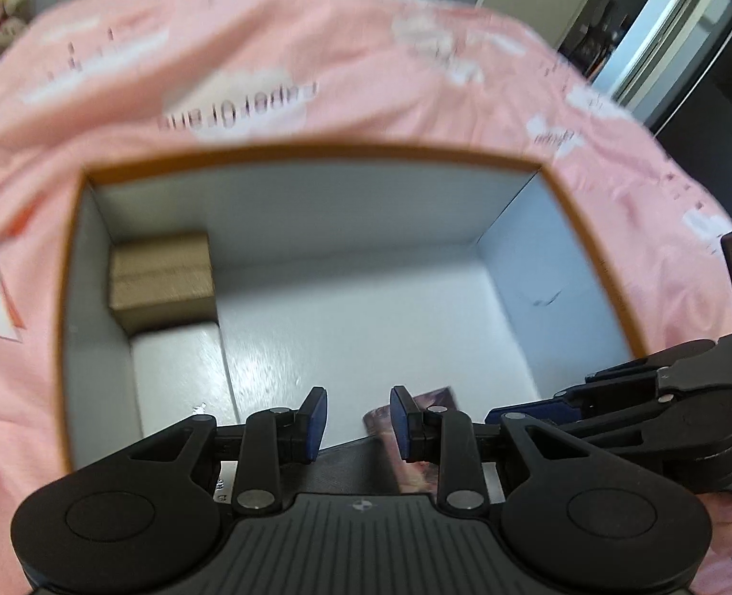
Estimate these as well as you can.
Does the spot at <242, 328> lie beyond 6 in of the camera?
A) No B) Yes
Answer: B
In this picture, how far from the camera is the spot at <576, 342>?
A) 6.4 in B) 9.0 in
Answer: B
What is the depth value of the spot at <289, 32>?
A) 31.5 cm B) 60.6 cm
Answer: A
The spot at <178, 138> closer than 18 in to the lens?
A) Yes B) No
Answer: A
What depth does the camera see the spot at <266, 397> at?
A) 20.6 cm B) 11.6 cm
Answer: A
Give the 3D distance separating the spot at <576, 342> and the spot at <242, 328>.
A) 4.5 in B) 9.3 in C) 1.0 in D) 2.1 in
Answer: B
